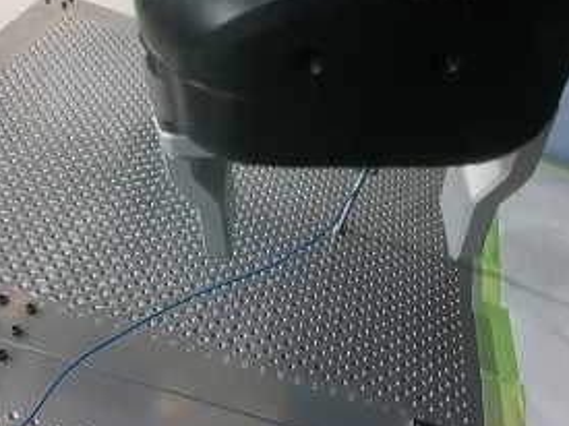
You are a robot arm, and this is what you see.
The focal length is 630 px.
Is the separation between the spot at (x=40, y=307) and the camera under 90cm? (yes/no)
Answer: Yes.
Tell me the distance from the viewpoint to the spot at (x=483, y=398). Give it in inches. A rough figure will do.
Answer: About 28in.
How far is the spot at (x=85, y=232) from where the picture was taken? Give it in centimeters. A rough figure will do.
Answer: About 75cm.
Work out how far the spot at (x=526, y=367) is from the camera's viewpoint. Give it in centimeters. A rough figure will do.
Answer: About 78cm.
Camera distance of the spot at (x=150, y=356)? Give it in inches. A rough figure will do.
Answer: About 26in.
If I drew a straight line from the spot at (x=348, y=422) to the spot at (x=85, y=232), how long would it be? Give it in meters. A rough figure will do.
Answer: About 0.37m.
